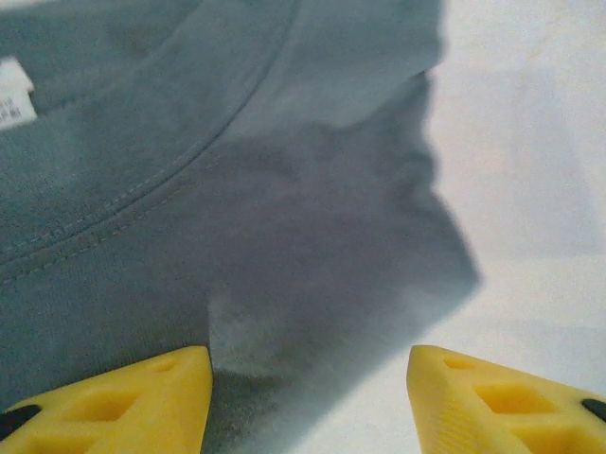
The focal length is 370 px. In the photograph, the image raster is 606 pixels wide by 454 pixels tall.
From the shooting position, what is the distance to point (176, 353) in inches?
3.40

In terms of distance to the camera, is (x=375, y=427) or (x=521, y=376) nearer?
(x=521, y=376)

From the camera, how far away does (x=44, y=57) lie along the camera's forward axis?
121 millimetres

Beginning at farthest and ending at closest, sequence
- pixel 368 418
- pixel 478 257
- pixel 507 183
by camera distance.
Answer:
pixel 507 183 > pixel 478 257 > pixel 368 418

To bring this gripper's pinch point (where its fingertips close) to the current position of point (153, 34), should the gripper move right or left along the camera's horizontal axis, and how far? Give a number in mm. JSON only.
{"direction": "left", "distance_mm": 58}

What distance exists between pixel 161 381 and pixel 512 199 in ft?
0.82

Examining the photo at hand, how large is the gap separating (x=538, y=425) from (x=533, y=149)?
0.27 metres

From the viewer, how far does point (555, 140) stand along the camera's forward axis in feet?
0.95

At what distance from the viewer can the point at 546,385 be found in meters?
0.07

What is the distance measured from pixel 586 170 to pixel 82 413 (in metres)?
0.38

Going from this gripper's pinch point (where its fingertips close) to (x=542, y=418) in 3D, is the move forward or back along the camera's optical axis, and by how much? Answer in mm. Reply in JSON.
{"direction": "back", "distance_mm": 34}

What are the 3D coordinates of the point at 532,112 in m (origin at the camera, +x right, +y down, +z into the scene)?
(0.172, -0.086, 0.277)

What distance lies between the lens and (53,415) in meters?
0.06

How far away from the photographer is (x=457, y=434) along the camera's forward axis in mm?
66

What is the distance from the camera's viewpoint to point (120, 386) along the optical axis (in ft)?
0.24

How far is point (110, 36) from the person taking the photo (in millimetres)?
132

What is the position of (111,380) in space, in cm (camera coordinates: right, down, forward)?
(-3.8, 3.1, 7.4)

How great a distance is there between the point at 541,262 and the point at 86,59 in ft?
0.94

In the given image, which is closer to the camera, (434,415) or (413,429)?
(434,415)

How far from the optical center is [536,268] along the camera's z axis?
253 mm

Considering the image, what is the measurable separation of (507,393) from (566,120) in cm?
31.4

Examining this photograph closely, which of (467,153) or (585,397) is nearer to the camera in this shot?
(585,397)

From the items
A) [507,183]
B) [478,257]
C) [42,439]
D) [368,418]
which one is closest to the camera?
[42,439]

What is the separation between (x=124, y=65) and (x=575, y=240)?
0.32m

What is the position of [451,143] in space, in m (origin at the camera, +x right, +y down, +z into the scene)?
(0.089, -0.050, 0.224)

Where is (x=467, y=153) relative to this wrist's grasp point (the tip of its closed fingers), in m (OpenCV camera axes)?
(0.100, -0.080, 0.137)

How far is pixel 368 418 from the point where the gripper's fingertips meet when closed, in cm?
9.1
